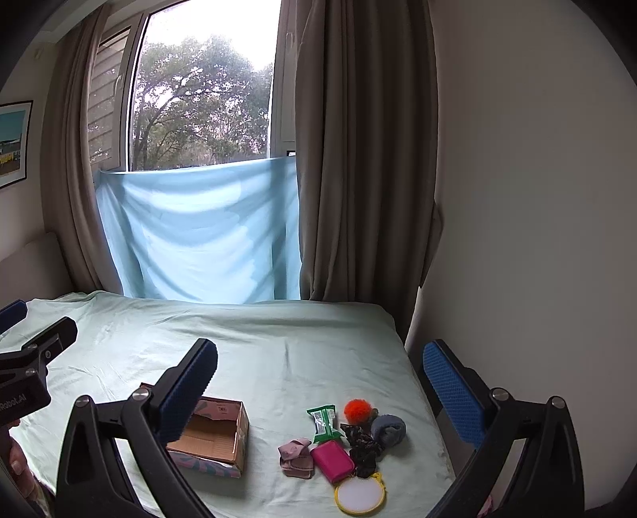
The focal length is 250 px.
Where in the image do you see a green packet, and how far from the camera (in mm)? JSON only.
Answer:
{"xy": [323, 422], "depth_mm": 509}

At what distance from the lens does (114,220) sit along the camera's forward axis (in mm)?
979

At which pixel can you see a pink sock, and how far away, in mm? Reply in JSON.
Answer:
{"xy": [296, 456], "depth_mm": 402}

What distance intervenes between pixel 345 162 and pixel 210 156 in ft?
2.221

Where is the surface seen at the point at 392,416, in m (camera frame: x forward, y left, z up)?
(0.481, -0.173, -0.339)

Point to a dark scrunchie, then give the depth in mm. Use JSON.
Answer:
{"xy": [362, 448], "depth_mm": 435}

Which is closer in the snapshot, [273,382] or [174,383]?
[174,383]

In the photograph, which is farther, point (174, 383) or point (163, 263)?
point (163, 263)

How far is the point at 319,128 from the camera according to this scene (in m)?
0.752

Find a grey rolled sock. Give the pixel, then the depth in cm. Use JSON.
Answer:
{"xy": [388, 429], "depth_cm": 44.7}

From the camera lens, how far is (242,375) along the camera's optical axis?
660 mm

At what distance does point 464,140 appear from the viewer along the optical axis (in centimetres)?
60.8

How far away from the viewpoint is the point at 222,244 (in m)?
1.086

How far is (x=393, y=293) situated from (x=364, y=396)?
21.38 inches

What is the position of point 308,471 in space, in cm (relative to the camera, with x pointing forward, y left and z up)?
(40.3, 2.1, -44.1)

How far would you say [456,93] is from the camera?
22.58 inches

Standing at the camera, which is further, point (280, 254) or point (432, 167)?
point (280, 254)

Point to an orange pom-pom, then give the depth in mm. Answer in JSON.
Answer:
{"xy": [356, 411], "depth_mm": 514}

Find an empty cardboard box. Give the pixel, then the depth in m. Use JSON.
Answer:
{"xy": [217, 440], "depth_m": 0.454}

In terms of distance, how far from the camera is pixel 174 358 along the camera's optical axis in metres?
0.680

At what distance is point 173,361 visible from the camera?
0.671 meters

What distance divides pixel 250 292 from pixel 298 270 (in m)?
0.282

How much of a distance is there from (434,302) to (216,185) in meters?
1.040
